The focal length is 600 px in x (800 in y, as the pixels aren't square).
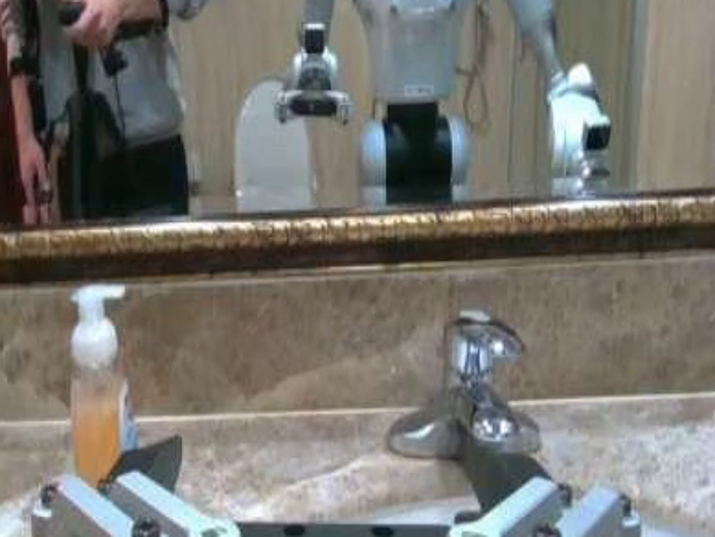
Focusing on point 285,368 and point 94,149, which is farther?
point 94,149

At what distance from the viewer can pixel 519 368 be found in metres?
0.612

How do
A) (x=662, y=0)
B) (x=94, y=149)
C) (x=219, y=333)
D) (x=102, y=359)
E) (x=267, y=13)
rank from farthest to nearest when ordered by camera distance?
(x=267, y=13), (x=662, y=0), (x=94, y=149), (x=219, y=333), (x=102, y=359)

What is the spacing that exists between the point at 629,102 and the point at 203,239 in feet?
6.408

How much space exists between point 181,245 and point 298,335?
130 millimetres

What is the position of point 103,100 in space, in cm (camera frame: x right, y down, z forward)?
(-61.8, -30.7, 140.2)

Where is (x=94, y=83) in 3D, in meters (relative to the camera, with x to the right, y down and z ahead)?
(-0.636, -0.335, 1.390)

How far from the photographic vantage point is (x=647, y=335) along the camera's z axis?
0.614 meters

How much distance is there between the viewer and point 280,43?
2.588 meters

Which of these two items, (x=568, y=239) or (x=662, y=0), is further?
(x=662, y=0)

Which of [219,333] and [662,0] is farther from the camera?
[662,0]

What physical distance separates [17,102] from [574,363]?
129.0 centimetres

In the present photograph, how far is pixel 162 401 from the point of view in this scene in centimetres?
58.2

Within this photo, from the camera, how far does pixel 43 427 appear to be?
56.6 centimetres

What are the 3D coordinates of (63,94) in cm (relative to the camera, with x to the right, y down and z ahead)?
(-71.1, -31.5, 138.2)

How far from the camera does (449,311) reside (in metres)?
0.594

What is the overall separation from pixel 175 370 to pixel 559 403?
0.379m

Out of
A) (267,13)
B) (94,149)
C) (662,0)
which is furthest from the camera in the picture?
(267,13)

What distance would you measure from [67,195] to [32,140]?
124 mm

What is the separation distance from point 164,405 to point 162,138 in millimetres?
1000

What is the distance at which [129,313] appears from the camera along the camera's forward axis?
56.2 cm

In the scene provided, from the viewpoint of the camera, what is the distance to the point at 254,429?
575 mm

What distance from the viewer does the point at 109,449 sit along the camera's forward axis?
1.545ft
